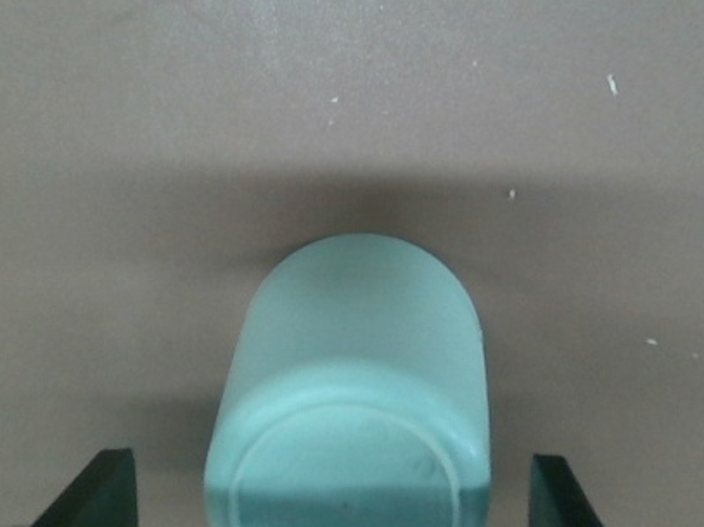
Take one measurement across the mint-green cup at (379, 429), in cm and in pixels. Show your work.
Physical size ≈ 5.5 cm
Opposite edges: (213, 429), (490, 429)
Size in pixels = 490 - 213 = 277 px
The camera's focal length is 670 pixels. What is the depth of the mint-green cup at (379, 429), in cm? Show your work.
Depth = focal length * physical size / size in pixels = 670 * 5.5 / 277 = 13.3 cm
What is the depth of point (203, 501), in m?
0.22
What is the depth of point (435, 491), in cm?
12.4
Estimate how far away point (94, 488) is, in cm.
13.1
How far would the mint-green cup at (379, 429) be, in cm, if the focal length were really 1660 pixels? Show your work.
Depth = focal length * physical size / size in pixels = 1660 * 5.5 / 277 = 33.0 cm
